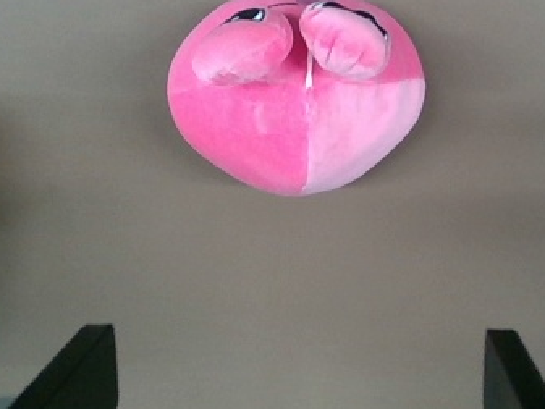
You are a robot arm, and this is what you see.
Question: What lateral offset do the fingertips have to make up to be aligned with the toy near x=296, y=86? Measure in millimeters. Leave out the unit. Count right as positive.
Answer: -19

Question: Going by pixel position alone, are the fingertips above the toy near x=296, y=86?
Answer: no

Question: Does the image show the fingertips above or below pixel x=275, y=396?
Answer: above

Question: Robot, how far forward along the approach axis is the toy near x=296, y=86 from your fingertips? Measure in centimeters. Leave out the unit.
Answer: 23.2

